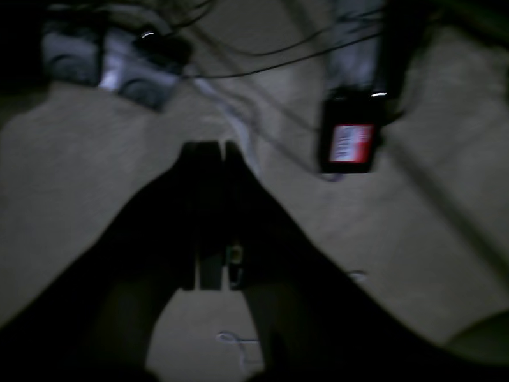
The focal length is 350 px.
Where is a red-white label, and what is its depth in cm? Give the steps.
Position in the image: (351, 134)
Edges: (332, 142), (370, 144)
Apparent size = √((370 − 332)² + (144 − 142)²) = 38 px
Physical size ≈ 6.2 cm
Depth = focal length × physical size / apparent size = 350 × 6.2 / 38 = 57.1 cm
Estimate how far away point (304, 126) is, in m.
0.663
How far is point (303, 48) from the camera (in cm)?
57.1
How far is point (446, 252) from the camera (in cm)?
82.6
